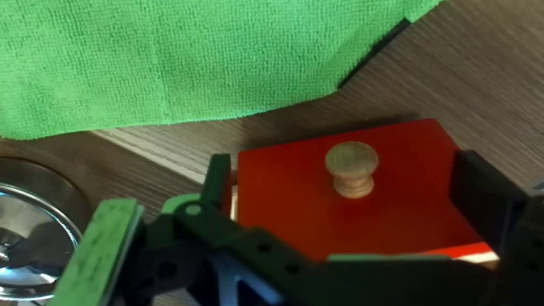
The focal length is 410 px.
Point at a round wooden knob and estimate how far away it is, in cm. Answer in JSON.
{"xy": [353, 169], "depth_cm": 17.4}
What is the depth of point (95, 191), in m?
0.261
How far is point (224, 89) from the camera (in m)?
0.224
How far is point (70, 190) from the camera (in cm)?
24.9
